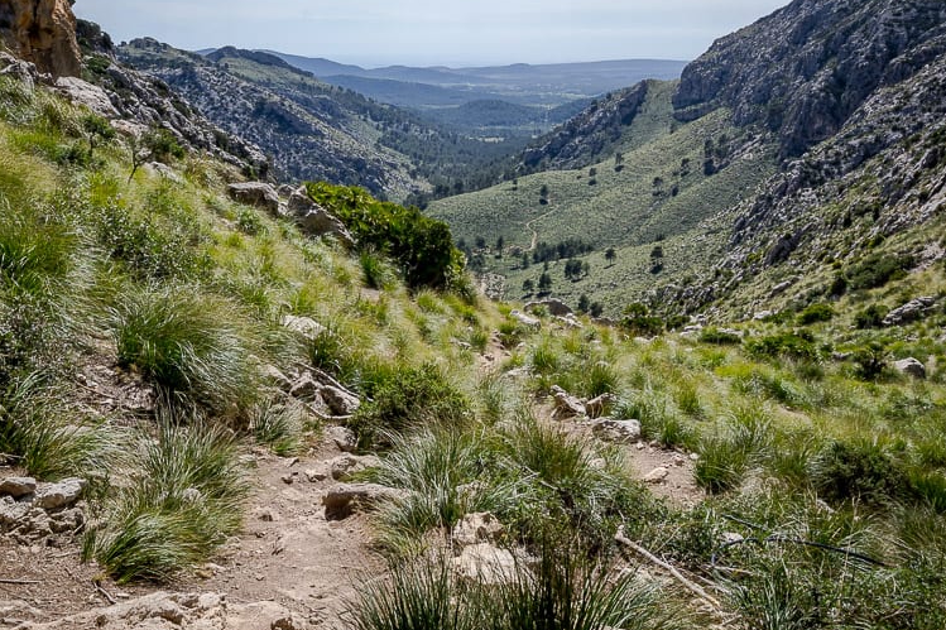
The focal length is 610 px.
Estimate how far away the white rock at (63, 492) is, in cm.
363.1
